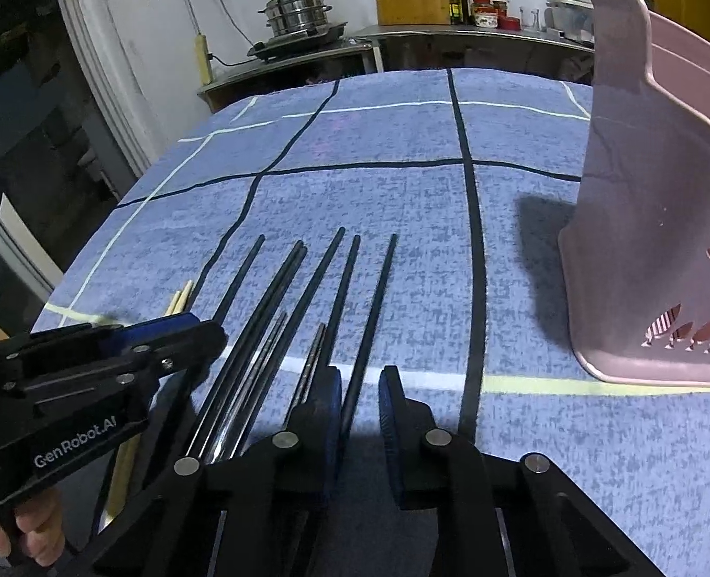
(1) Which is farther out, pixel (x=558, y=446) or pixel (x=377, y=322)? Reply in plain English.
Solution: My answer is pixel (x=377, y=322).
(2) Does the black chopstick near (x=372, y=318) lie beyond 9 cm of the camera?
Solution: yes
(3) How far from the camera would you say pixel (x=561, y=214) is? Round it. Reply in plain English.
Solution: Maybe 16 cm.
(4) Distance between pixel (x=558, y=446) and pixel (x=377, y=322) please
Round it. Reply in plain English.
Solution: Straight line: 9 cm.
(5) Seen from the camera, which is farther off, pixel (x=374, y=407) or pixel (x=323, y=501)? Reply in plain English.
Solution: pixel (x=374, y=407)
